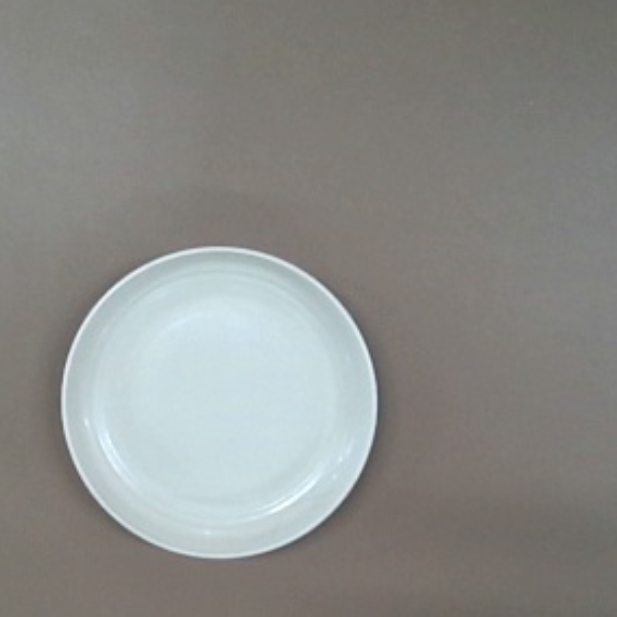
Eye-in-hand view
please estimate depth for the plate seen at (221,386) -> Looking through the camera, the plate seen at (221,386) is about 553mm away.
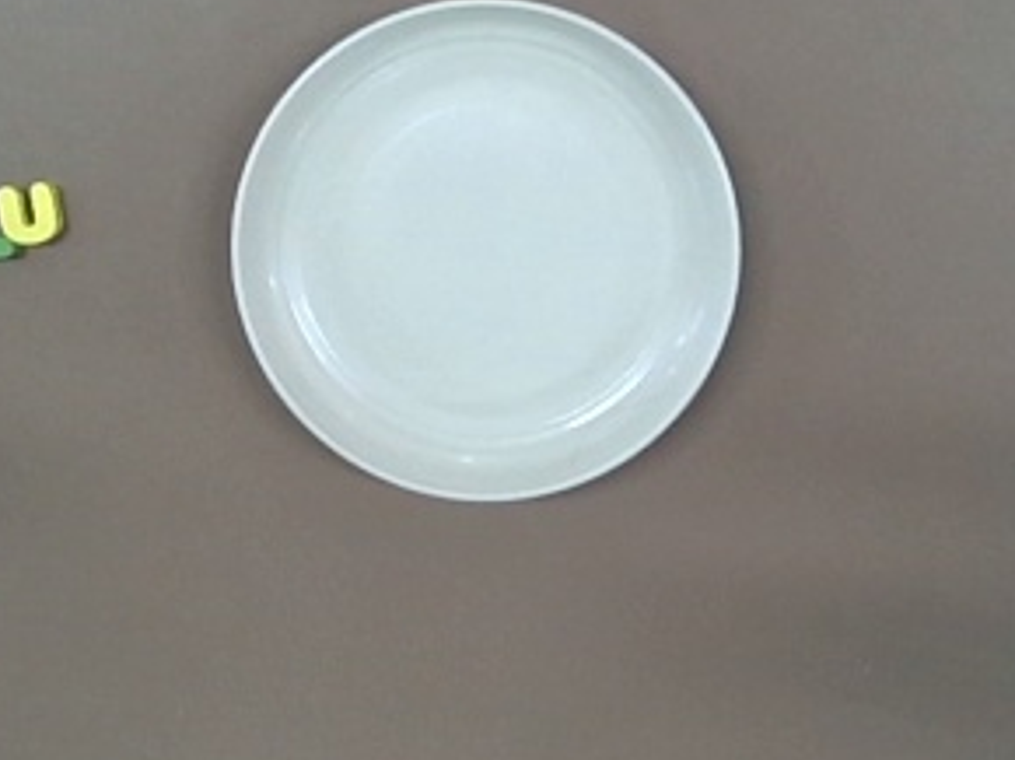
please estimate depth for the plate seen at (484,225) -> Looking through the camera, the plate seen at (484,225) is about 551mm away.
